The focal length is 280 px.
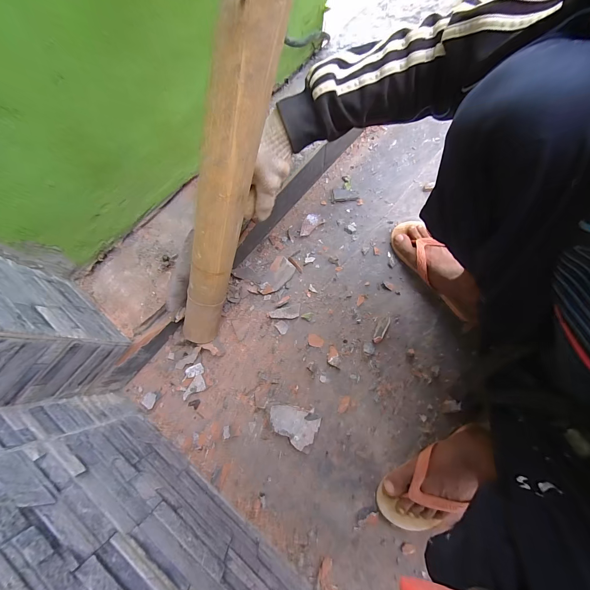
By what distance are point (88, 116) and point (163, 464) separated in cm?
47.5

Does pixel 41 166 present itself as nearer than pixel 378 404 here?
Yes

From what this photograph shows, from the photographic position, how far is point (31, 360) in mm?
294

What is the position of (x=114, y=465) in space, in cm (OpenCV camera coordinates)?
(-22.7, 21.6, 35.3)

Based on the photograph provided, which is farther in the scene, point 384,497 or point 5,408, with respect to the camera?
point 384,497

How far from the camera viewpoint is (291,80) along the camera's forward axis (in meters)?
0.553

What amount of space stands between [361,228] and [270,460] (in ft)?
1.562

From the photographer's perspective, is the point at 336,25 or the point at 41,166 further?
the point at 336,25

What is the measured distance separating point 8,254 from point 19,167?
0.122m

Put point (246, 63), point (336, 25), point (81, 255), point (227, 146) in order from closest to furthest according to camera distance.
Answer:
point (246, 63) < point (227, 146) < point (81, 255) < point (336, 25)

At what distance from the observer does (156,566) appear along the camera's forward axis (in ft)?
0.935

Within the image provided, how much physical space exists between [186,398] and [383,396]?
35.5cm

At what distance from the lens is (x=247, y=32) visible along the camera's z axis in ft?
0.716

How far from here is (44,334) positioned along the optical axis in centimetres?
28.9

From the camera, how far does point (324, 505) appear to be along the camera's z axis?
1.540 ft

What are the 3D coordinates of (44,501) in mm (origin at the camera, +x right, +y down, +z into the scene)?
(-231, 190, 257)

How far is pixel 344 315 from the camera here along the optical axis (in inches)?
21.58

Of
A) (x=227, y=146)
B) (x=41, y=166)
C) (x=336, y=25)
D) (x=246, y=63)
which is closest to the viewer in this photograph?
(x=246, y=63)

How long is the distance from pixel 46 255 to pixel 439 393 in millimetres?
666

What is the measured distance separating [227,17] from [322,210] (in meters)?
0.396

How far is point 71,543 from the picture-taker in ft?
0.806

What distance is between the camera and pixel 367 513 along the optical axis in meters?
0.465

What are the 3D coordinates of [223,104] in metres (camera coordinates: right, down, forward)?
(-0.064, -0.172, 0.253)
